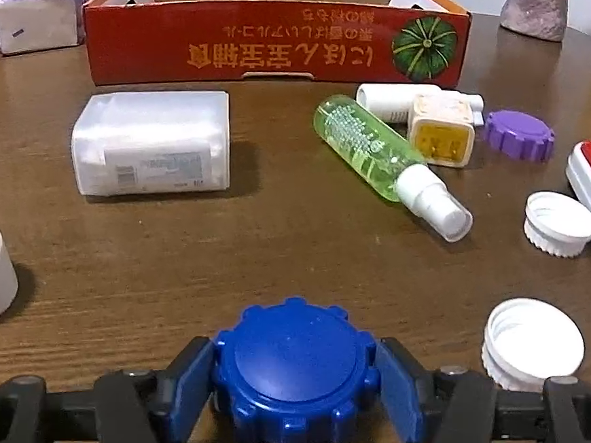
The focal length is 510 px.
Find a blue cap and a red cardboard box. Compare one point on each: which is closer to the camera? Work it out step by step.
Blue cap: pixel (293, 376), depth: about 13.9 cm
Red cardboard box: pixel (157, 24), depth: about 37.6 cm
Comparison: 13.9 < 37.6
Answer: blue cap
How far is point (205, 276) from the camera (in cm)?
22.0
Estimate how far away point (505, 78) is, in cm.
48.1
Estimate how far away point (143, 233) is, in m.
0.243
